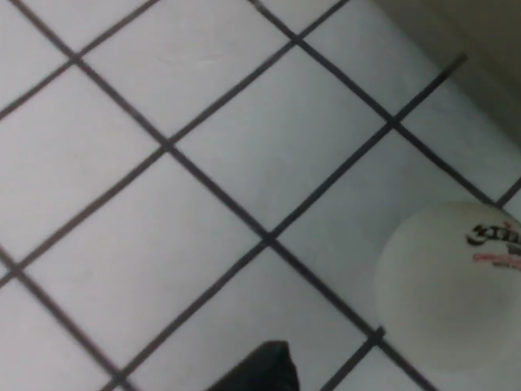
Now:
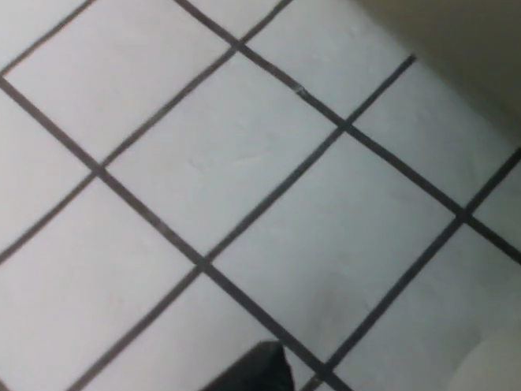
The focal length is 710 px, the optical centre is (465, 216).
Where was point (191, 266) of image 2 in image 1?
[157, 146]
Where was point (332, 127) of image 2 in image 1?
[285, 39]
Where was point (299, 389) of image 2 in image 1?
[246, 251]
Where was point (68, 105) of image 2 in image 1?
[47, 0]
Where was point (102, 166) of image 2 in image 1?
[78, 56]
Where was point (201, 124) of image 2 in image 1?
[169, 27]
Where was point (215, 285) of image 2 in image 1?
[177, 163]
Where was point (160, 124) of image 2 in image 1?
[132, 24]
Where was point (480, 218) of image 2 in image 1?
[406, 126]
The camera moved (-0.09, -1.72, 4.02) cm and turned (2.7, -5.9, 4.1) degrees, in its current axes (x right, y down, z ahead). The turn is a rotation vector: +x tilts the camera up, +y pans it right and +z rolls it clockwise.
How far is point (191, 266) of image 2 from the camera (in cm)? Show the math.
Match in image 1: (157, 146)
Lens distortion: small
Corrected for the turn = (157, 146) rotated by (-2.7, 5.9, -4.1) degrees = (238, 200)
Disparity in y = 200 - 266 = -66 px
Pixels from centre = 200 - 216 = -16 px
Depth = (focal length * move down - pixels from centre * move ahead) / disparity = (710 * (-1.72) - (-16) * 4.02) / (-66) = (-1221.2 - (-64.32)) / (-66) = -1156.88 / (-66) = 17.5 cm
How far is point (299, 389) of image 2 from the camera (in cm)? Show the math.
Match in image 1: (246, 251)
Lens distortion: small
Corrected for the turn = (246, 251) rotated by (-2.7, 5.9, -4.1) degrees = (327, 296)
Disparity in y = 296 - 389 = -93 px
Pixels from centre = 296 - 216 = 80 px
Depth = (focal length * move down - pixels from centre * move ahead) / disparity = (710 * (-1.72) - 80 * 4.02) / (-93) = (-1221.2 - 321.6) / (-93) = -1542.8 / (-93) = 16.6 cm
